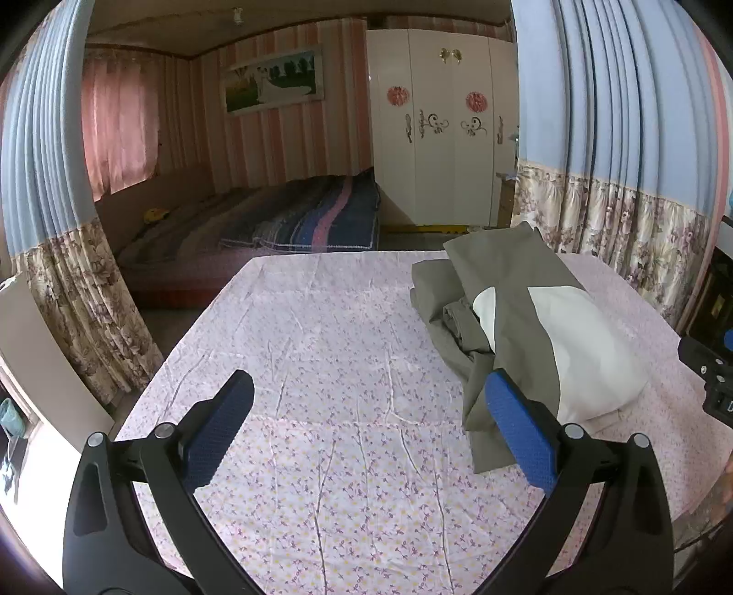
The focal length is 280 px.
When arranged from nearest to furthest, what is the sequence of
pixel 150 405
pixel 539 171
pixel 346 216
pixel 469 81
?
pixel 150 405 < pixel 539 171 < pixel 346 216 < pixel 469 81

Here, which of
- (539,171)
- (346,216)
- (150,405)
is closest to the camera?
(150,405)

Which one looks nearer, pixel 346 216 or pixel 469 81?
pixel 346 216

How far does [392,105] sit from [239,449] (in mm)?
2759

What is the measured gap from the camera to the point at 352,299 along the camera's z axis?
1.745ft

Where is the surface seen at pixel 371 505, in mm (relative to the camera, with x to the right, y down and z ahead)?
(5, 203, 216)

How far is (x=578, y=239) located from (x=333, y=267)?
718 millimetres

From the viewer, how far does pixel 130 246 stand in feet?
5.54

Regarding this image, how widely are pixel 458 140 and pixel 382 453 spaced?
2.77m

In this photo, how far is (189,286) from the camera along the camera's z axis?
161.8 cm

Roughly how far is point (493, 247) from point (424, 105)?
8.098ft

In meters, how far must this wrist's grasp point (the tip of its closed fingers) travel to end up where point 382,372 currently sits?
0.25

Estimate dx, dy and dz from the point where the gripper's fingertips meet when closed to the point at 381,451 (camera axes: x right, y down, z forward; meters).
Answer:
(0.016, 0.134, 0.139)

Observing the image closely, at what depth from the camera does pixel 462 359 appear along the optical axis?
300 millimetres

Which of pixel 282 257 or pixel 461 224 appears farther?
pixel 461 224

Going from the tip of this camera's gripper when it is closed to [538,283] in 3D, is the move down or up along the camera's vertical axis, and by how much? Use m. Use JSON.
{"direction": "up", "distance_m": 0.049}

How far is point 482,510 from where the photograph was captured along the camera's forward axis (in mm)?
195

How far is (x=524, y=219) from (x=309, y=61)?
3.13 meters

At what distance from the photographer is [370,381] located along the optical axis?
36.0cm

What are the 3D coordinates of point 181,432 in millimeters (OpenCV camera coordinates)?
(-53, 40, 61)

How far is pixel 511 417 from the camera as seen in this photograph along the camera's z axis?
0.271 ft

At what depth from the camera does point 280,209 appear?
1.91 meters

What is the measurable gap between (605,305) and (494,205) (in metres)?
2.49

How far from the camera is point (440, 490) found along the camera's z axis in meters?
0.22

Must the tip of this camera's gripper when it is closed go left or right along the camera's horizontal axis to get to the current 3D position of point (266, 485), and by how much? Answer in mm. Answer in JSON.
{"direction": "left", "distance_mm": 104}

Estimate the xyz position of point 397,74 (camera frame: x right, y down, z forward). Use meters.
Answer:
(0.286, -2.030, 2.035)
